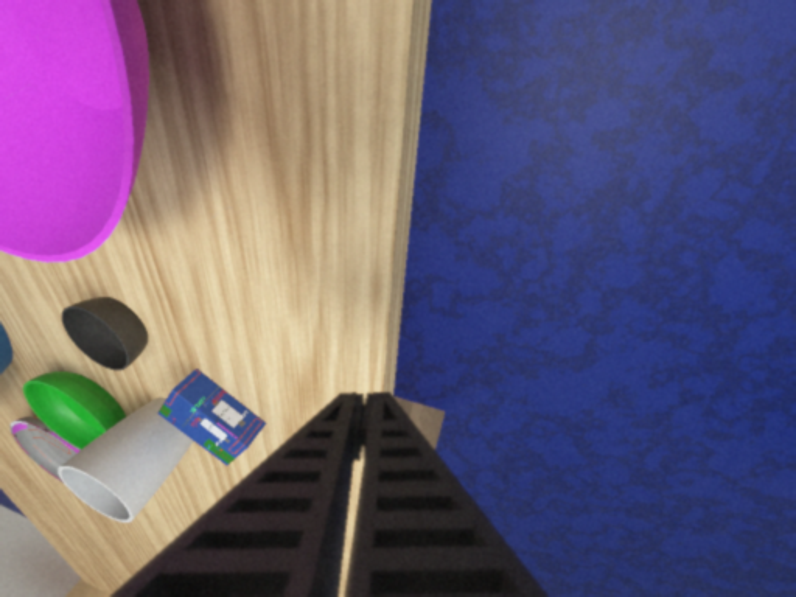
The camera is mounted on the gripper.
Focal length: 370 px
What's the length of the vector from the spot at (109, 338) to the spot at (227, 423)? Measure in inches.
4 in
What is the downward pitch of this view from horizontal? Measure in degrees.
55°
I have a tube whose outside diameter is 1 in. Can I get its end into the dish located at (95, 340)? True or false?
true
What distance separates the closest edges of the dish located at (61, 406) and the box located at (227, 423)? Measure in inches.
3 in
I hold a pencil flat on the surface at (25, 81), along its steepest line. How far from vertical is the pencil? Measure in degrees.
45°
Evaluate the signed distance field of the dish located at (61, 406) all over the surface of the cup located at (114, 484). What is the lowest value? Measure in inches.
1 in
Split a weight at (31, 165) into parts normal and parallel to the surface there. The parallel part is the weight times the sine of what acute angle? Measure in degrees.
47°
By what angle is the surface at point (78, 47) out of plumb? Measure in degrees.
90°
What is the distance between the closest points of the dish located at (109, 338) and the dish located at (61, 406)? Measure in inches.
3 in
